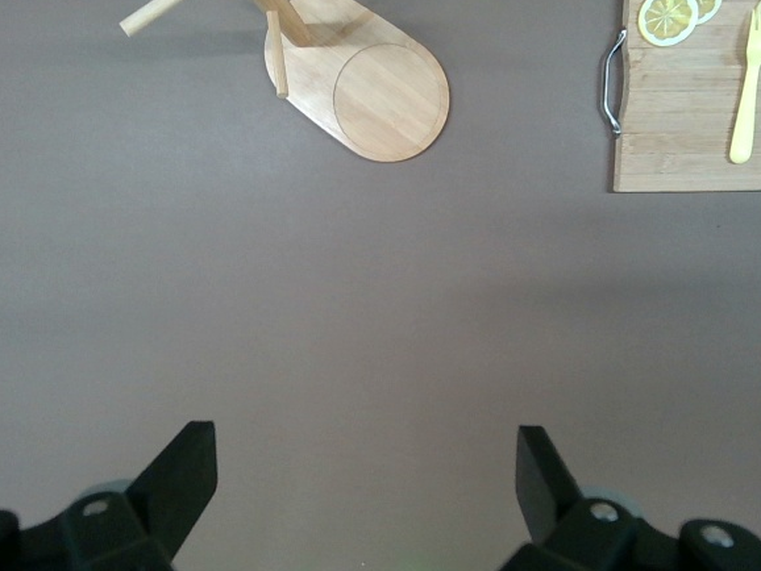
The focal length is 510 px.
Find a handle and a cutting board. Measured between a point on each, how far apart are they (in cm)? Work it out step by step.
Handle: pixel (744, 124), depth ≈ 55.3 cm
Cutting board: pixel (680, 98), depth ≈ 55.6 cm
Gap in the image plane ≈ 7.6 cm
Depth gap = 55.6 - 55.3 = 0.3 cm
Distance = √(gap in the image plane² + depth gap²) = √(7.6² + 0.3²) = 7.6 cm
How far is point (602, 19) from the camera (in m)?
0.56
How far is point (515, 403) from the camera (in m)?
0.64
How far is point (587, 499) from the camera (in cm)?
11.3
